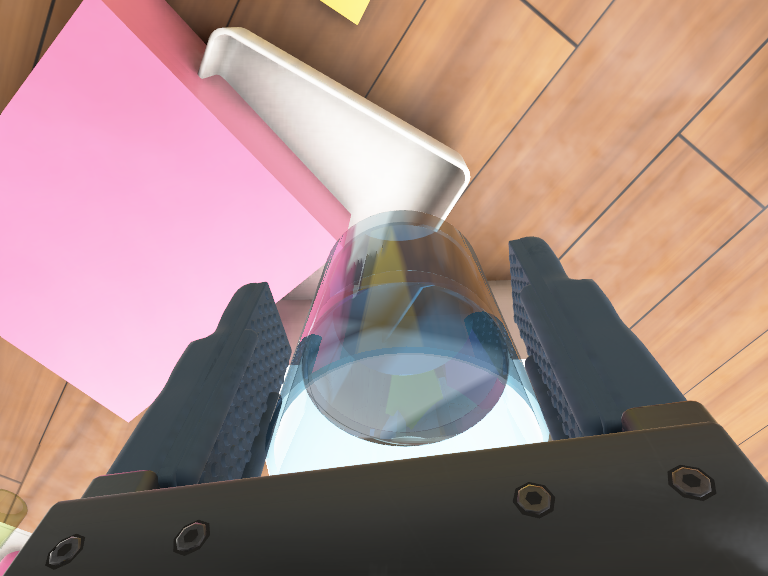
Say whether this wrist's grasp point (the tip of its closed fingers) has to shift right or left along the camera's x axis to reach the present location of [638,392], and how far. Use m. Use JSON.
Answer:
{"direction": "right", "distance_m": 0.040}

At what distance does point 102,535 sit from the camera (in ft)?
0.212

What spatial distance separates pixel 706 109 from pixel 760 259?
0.170 meters

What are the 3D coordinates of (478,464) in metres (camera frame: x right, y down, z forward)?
(0.012, 0.023, 0.063)

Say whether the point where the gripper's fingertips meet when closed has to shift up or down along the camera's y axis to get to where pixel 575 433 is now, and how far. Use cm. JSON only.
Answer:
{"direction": "down", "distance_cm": 2.6}

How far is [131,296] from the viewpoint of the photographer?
38.9 centimetres

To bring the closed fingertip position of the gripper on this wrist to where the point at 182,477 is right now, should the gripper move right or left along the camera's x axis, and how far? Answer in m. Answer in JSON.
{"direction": "left", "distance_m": 0.039}

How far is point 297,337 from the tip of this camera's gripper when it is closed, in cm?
27.6

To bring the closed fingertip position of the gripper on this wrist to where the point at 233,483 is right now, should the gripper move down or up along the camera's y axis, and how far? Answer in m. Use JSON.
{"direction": "down", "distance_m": 0.024}

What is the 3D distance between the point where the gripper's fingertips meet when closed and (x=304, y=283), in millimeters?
320

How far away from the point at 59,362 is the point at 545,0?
1.648 feet

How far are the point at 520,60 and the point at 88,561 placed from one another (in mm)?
422

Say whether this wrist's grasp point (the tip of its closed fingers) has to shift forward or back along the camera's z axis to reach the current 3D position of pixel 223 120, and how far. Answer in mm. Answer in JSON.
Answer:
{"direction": "forward", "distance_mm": 173}

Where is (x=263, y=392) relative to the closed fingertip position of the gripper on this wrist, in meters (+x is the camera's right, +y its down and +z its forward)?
(-0.036, 0.025, -0.021)

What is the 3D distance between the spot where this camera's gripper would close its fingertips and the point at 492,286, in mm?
341

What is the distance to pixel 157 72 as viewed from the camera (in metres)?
0.307

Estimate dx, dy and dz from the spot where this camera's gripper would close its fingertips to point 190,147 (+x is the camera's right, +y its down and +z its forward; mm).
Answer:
(-136, -100, 177)

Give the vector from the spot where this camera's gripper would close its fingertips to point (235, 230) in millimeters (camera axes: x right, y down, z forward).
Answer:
(-114, -47, 206)

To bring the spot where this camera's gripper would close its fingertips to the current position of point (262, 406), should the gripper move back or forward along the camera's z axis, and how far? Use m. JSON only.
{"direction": "back", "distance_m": 0.023}

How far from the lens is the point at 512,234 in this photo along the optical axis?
1.521 feet
